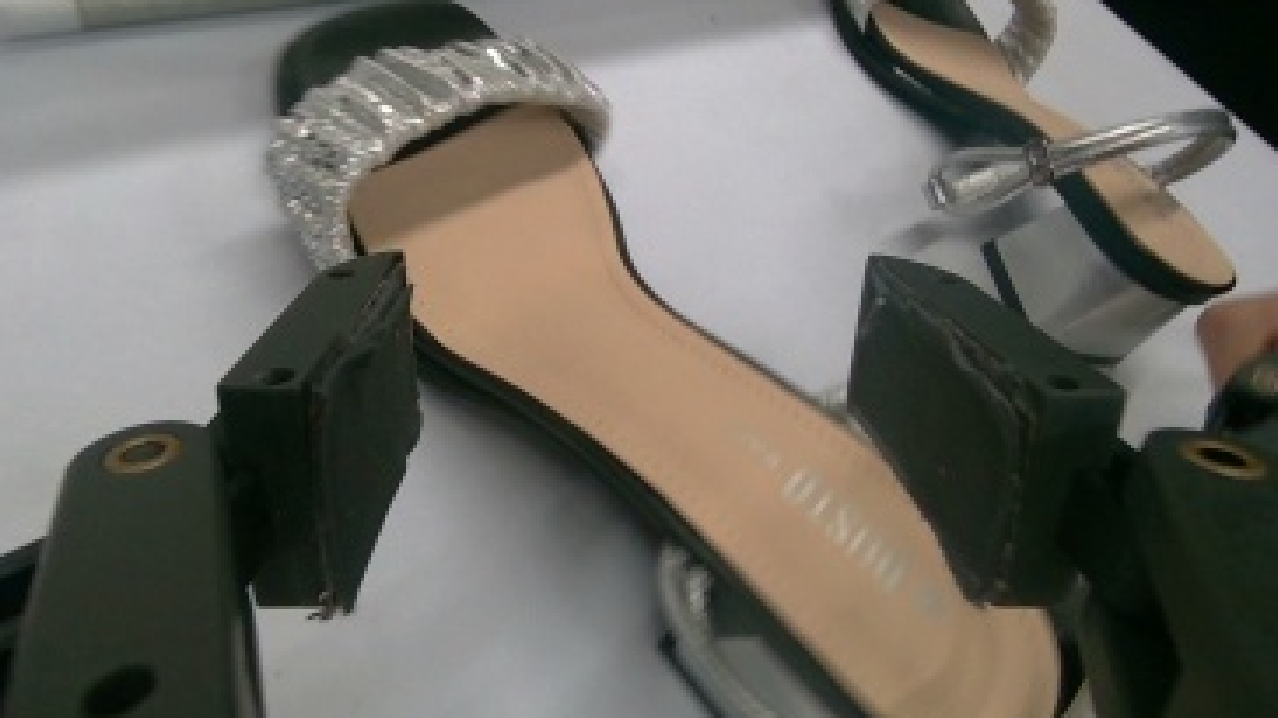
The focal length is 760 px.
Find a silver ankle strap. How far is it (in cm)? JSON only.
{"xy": [982, 173], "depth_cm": 25.7}
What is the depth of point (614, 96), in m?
0.27
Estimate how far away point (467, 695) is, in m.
0.15
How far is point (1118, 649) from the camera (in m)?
0.06
